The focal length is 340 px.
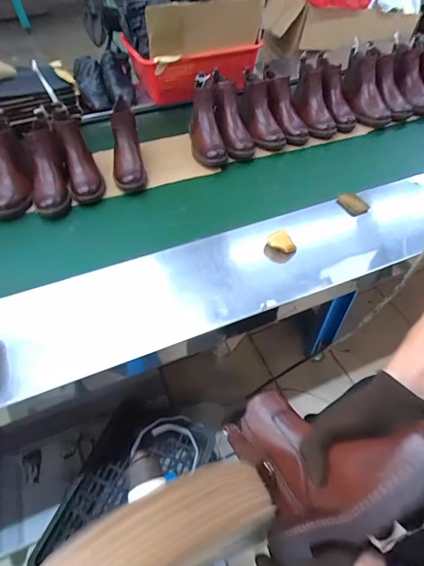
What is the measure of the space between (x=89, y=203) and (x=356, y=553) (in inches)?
33.42

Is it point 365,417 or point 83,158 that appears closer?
point 365,417

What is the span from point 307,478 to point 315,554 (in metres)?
0.078

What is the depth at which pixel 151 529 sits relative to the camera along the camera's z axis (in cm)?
27.4

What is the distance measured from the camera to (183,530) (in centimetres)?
27.7

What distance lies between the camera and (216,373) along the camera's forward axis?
4.557 ft

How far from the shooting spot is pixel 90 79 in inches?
42.94

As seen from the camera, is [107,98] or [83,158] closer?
[83,158]

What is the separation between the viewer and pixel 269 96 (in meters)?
1.014

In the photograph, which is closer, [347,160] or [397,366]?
[397,366]

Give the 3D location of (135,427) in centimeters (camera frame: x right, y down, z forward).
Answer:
(-24.2, 45.5, 106.2)

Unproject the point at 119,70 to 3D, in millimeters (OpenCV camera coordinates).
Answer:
(-310, -711, 1122)

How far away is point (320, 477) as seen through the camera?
31.5cm

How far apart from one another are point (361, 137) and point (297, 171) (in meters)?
0.256

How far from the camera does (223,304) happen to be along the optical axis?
0.647m

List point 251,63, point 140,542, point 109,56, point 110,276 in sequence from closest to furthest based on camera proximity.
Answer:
point 140,542, point 110,276, point 109,56, point 251,63

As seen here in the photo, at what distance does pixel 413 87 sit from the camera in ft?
3.659

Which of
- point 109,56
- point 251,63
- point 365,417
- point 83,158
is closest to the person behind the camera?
point 365,417

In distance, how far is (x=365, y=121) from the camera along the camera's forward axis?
1.093m

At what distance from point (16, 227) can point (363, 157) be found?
3.450 feet

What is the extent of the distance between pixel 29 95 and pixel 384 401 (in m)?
1.194

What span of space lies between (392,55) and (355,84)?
5.20 inches

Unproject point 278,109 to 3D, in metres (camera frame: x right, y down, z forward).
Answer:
(0.204, -0.532, 1.031)
